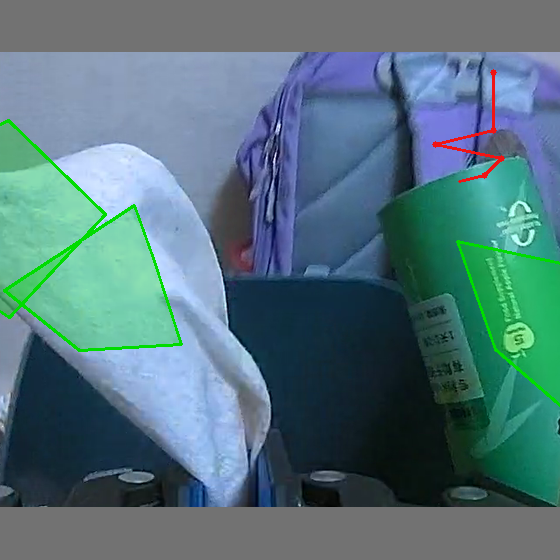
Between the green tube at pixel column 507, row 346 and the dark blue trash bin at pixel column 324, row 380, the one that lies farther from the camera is the dark blue trash bin.
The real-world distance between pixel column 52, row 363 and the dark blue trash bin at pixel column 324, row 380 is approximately 17 centimeters.
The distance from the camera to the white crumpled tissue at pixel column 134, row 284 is 11 centimeters.
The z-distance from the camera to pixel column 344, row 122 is 50 centimeters.
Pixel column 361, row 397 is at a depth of 40 centimeters.
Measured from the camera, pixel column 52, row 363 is 32 centimeters away.
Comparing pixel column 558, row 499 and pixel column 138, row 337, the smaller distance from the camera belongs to pixel column 138, row 337.
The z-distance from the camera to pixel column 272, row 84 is 58 centimeters.
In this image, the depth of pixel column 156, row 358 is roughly 11 centimeters.
